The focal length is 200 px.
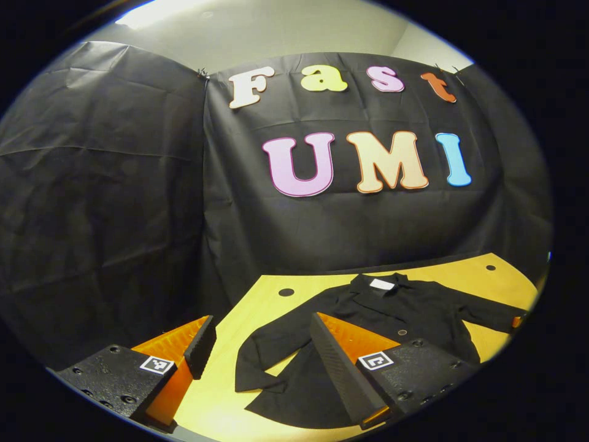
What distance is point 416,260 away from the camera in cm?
71.6

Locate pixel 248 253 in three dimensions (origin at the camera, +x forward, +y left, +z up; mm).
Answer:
(877, 211, -176)

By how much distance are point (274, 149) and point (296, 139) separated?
105 millimetres

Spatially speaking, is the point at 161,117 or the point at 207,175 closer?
the point at 161,117

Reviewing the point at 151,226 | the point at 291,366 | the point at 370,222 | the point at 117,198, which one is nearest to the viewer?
the point at 291,366

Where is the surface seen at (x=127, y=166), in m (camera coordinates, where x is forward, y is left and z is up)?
(0.418, 0.510, 0.202)

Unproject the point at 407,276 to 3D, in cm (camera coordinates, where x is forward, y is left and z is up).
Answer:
(53.8, -38.0, -20.0)

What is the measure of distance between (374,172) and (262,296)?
65.8 centimetres

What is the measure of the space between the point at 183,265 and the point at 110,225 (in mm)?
346

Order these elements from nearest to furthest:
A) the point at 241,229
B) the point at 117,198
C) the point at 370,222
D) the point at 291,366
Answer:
the point at 291,366 < the point at 117,198 < the point at 370,222 < the point at 241,229

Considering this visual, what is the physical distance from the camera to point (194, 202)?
741 mm

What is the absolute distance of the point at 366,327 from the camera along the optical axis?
35.4cm

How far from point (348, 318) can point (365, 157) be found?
2.141 feet

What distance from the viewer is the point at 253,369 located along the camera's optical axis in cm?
25.3

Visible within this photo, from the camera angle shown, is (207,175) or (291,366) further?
(207,175)

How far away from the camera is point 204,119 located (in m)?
0.809

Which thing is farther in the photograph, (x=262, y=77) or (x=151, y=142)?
(x=262, y=77)

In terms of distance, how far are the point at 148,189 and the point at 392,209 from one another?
900 mm

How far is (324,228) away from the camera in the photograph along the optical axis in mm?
767

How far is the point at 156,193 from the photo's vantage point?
1.758ft

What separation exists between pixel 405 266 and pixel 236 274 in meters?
0.782

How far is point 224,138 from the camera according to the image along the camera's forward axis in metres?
0.814

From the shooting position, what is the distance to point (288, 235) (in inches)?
31.36
